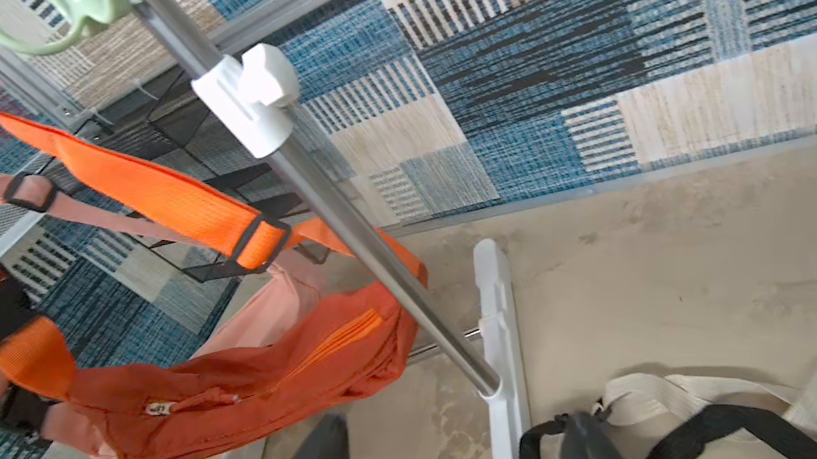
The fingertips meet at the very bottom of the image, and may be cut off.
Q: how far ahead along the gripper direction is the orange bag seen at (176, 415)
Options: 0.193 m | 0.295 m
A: 0.193 m
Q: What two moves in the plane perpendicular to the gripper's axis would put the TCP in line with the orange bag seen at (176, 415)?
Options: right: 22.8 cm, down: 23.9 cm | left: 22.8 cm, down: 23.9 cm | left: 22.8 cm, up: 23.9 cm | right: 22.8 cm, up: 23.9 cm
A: left: 22.8 cm, down: 23.9 cm
